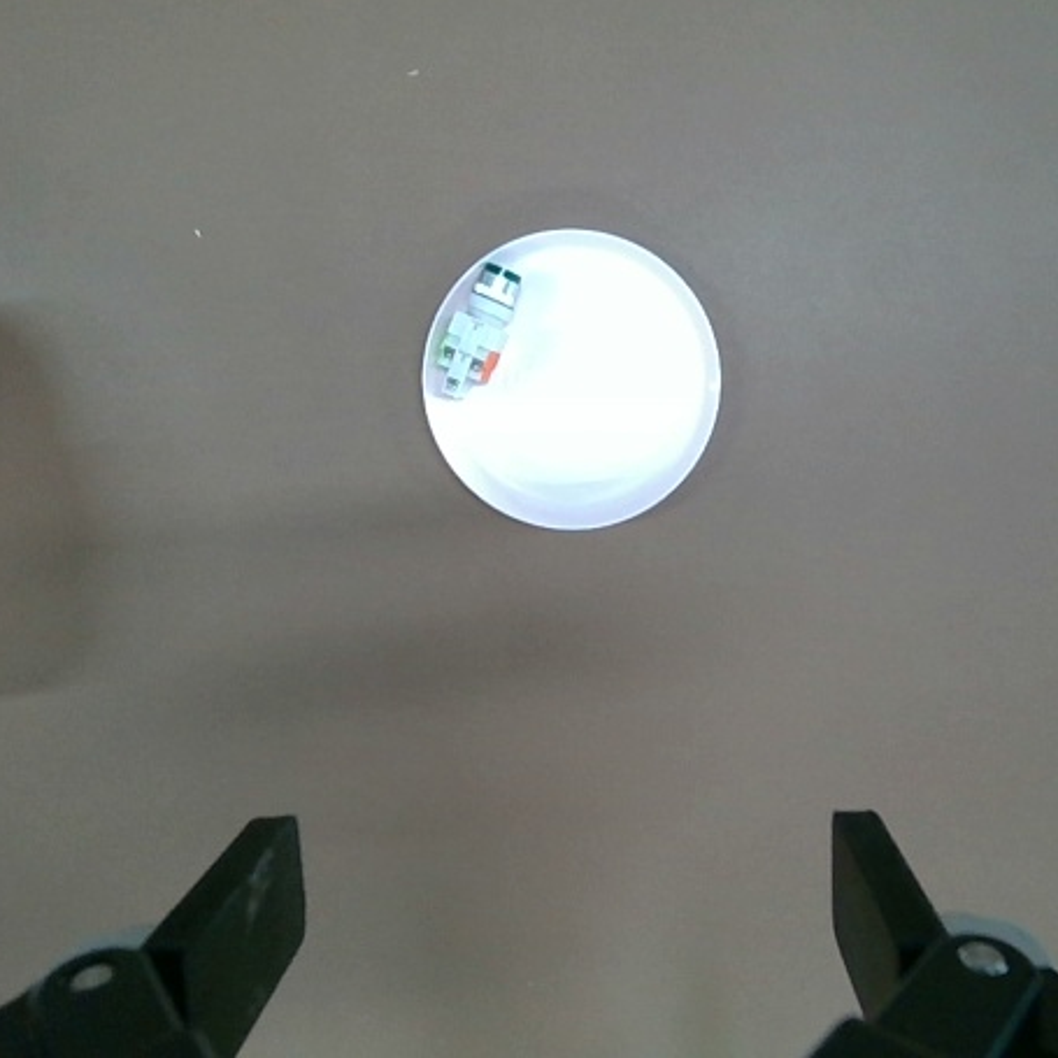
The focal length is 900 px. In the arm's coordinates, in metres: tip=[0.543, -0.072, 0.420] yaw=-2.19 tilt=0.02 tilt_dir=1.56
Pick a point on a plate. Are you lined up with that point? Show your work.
Plate: pixel (591, 417)
Spot straight below the gripper: (615, 514)
Error right in the picture ≈ -0.015 m
Error up in the picture ≈ 0.061 m
Picture right, in the arm's axes = (cos(yaw), sin(yaw)) = (cos(-2.19), sin(-2.19)) = (-0.580, -0.814)
Picture up, in the arm's axes = (-sin(yaw), cos(yaw)) = (0.814, -0.580)
Move = error right * picture right + error up * picture up = -0.015 * (-0.580, -0.814) + 0.061 * (0.814, -0.580) = (0.058, -0.023) m
Target = tip + move = (0.543, -0.072) + (0.058, -0.023) = (0.601, -0.095) m
Distance to move = sqrt(0.058^2 + (-0.023)^2) = 0.062 m
Lined up (within 0.02 m)? 0.062 >= 0.02, so no
